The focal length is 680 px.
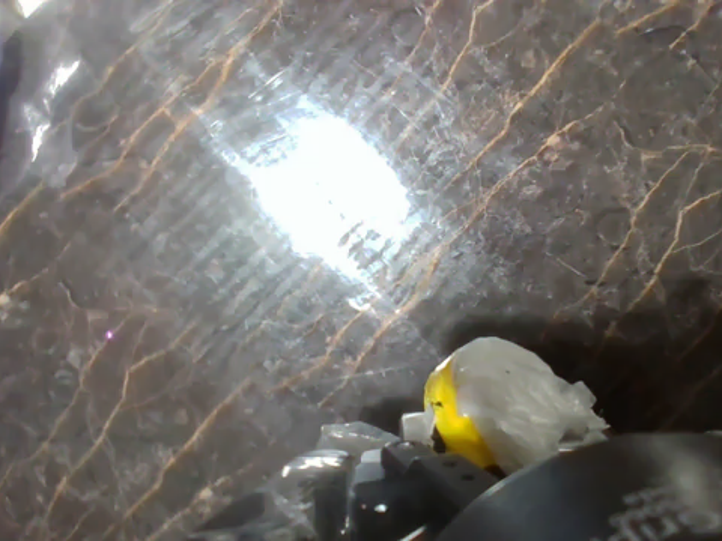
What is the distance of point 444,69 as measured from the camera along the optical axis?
355 mm

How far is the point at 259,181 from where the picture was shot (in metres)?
0.36

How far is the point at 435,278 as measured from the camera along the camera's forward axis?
0.36 meters

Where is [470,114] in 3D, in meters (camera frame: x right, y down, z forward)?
(0.057, -0.081, 0.355)

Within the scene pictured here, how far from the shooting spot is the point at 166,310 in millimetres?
363

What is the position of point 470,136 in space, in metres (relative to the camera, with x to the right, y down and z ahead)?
(0.057, -0.070, 0.356)

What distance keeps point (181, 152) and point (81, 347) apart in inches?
4.57

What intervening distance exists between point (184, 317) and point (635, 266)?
0.24 m

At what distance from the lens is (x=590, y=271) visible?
355 mm

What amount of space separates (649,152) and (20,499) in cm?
38.0

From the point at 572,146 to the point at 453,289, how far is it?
0.317 feet

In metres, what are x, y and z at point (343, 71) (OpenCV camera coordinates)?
(-0.009, -0.104, 0.357)

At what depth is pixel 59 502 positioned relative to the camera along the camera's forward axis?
0.37m

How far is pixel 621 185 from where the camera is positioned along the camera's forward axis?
1.158ft

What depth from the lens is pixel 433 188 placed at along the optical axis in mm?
357

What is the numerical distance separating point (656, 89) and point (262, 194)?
0.695 feet

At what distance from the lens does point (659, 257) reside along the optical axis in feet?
1.16

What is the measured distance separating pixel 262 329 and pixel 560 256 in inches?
6.37
